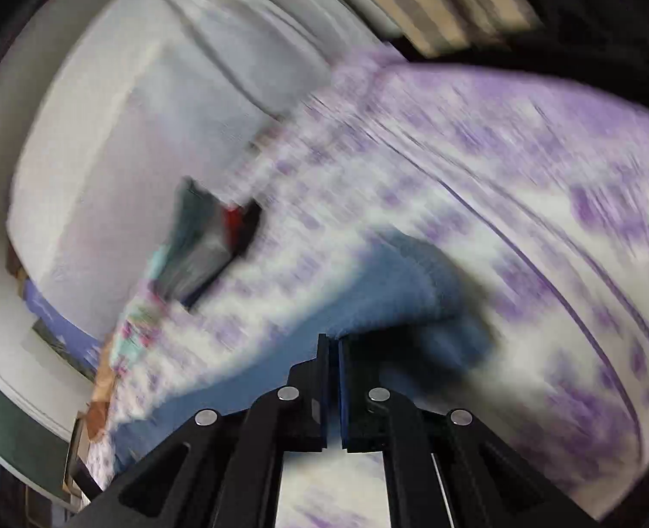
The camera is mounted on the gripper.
### Which of point (197, 341) and point (483, 124) is at the greater distance from the camera?
Point (197, 341)

### which is nearer, point (428, 144) or point (428, 223)
Point (428, 223)

### What's the depth to point (463, 395) (centimeters)?
~11.5 cm

